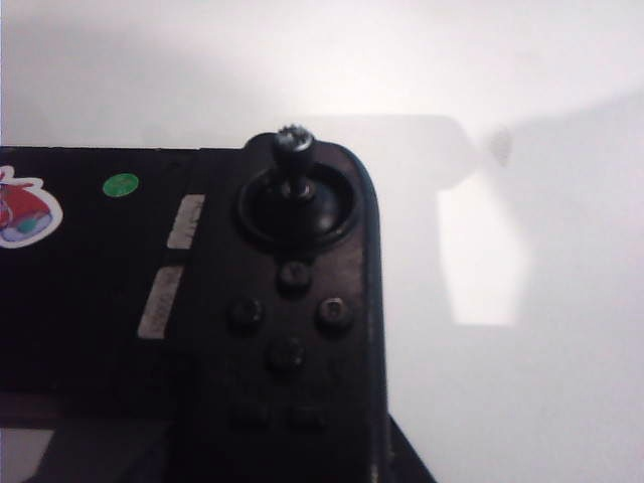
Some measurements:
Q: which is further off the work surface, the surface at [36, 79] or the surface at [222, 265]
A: the surface at [222, 265]
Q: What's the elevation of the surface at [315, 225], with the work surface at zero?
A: 1.8in
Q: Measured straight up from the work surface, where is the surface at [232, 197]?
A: 1.6in
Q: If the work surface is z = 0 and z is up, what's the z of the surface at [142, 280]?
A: 1.3in
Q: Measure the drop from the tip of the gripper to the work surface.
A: 1.1in
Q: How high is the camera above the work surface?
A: 5.0in
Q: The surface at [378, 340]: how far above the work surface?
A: 1.8in
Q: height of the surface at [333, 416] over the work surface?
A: 1.9in
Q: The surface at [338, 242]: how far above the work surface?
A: 1.8in
